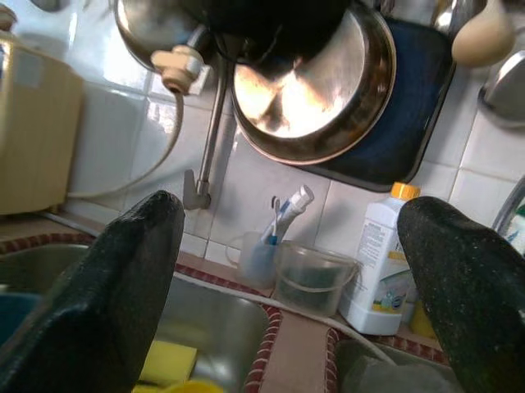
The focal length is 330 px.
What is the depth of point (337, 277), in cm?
46.6
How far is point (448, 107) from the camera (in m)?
0.530
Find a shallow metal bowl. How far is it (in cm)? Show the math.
Location: (303, 112)
Edges: (243, 133), (395, 53)
Apparent size = √((395 - 243)² + (133 - 53)²) = 172 px
Actual size ≈ 26.4 cm
Depth = focal length × actual size / apparent size = 330 × 26.4 / 172 = 50.7 cm
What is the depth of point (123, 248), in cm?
6.6
